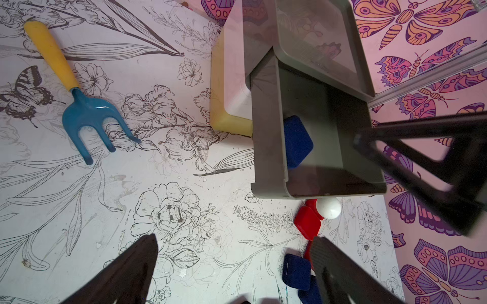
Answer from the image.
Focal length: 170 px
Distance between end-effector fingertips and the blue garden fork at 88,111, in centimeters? Around 29.9 centimeters to the blue garden fork at 88,111.
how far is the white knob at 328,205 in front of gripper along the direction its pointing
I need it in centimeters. 9.9 centimeters from the fingertips.
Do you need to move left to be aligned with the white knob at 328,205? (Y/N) N
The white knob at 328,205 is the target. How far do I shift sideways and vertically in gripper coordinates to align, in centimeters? The in-plane displacement from the gripper axis to the white knob at 328,205 amounts to 11.8 centimeters right and 6.8 centimeters down.
